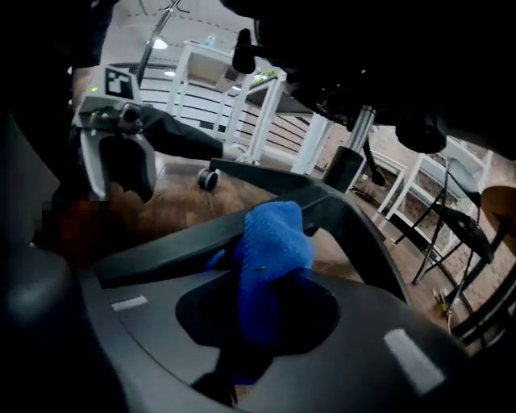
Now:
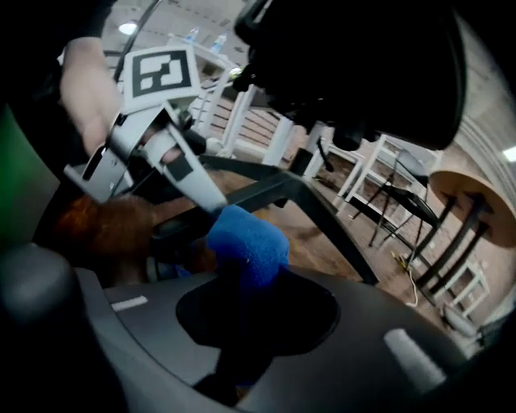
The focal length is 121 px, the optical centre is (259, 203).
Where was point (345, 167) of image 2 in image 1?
[385, 178]
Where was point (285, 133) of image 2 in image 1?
[317, 138]
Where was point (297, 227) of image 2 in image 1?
[331, 261]
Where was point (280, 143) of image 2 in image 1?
[311, 149]
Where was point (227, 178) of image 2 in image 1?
[247, 189]
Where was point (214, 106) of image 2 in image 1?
[238, 111]
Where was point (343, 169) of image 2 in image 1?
[382, 181]
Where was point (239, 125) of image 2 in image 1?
[266, 130]
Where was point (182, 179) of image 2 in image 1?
moved
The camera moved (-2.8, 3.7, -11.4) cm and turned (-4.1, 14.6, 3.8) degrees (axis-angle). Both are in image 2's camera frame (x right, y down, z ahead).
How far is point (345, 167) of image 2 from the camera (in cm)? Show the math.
In image 1: (385, 178)
Lens distortion: too large to triangulate
Depth by eye ≈ 214.9 cm
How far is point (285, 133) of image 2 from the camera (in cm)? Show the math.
In image 1: (317, 138)
Lens distortion: too large to triangulate
Depth by eye ≈ 67.0 cm
